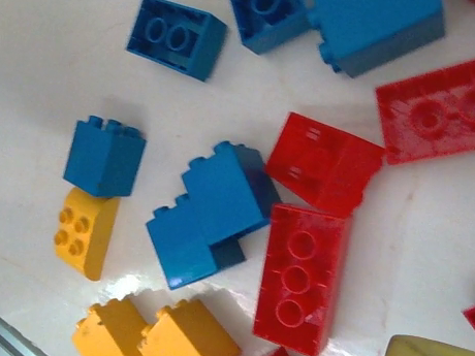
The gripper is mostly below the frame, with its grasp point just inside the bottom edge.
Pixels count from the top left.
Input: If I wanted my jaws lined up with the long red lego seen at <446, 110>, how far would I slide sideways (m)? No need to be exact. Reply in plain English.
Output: With respect to the gripper tips, the lateral displacement of the long red lego seen at <446, 110> is 0.10 m right.
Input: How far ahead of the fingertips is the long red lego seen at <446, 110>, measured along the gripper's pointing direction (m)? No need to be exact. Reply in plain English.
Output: The forward distance from the fingertips along the approach axis to the long red lego seen at <446, 110> is 0.08 m.
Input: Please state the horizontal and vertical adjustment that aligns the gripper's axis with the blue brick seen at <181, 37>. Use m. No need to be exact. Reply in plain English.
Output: In the wrist camera view, aligning the jaws with the blue brick seen at <181, 37> takes a move of 0.00 m left and 0.06 m up.
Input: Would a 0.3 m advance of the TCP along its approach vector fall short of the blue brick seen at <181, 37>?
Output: No
